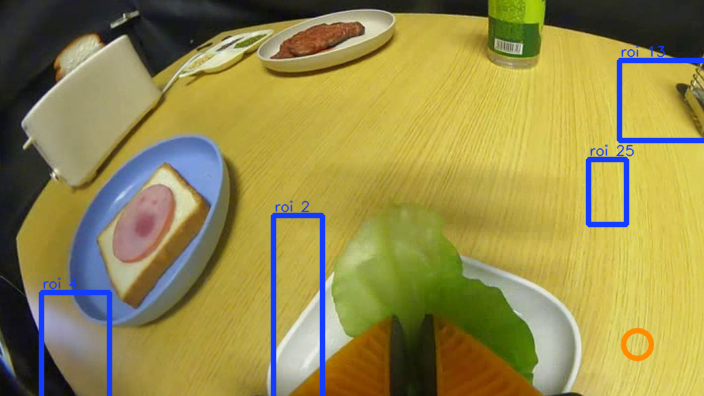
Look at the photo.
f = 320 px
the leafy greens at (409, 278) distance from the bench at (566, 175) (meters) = 0.151
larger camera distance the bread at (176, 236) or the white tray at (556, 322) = bread
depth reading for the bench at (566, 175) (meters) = 0.198
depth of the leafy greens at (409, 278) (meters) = 0.153
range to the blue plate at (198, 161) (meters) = 0.290
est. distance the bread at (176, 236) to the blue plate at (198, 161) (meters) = 0.101
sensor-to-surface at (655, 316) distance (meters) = 0.116
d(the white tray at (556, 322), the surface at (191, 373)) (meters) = 0.244
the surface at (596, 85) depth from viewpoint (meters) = 0.251
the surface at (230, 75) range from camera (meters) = 0.460
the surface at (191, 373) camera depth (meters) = 0.178
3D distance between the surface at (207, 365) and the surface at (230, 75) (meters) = 0.458
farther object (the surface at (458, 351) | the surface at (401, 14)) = surface at (401, 14)
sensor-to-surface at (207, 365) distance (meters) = 0.181
